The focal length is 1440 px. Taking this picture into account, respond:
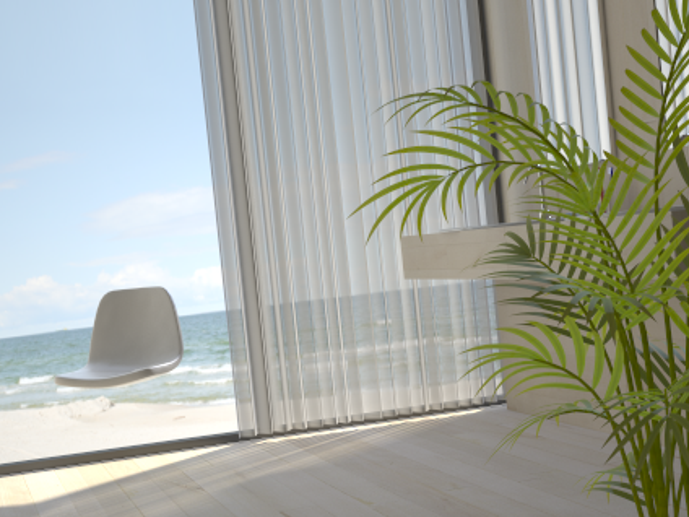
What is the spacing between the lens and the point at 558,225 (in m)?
2.25

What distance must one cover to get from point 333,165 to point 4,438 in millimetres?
10667

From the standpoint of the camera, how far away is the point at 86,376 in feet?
17.3

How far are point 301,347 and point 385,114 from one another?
3.38ft

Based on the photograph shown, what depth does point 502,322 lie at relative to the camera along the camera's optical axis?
6.01 meters

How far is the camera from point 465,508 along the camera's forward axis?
400cm

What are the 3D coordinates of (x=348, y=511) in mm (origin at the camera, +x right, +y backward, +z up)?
(12, -4164, -729)

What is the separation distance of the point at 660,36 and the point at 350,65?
1653mm

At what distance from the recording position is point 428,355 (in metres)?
6.10

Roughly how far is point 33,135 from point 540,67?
10994 millimetres

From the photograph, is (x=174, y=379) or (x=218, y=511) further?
(x=174, y=379)

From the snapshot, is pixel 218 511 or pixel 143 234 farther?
pixel 143 234

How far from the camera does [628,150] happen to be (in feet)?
7.45

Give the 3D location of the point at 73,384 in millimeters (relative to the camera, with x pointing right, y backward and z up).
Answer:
(-940, -5213, -445)

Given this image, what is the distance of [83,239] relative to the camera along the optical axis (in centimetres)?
1595

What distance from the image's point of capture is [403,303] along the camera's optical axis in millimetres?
6078

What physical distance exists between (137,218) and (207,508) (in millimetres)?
11740

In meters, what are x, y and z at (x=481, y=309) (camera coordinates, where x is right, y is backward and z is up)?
(0.59, -6.14, -0.22)

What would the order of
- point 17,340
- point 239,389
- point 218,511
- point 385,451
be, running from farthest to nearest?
point 17,340 > point 239,389 > point 385,451 > point 218,511

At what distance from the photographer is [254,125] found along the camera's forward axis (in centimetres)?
588

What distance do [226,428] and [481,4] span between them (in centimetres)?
1050

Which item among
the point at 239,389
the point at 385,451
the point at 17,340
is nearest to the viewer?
the point at 385,451
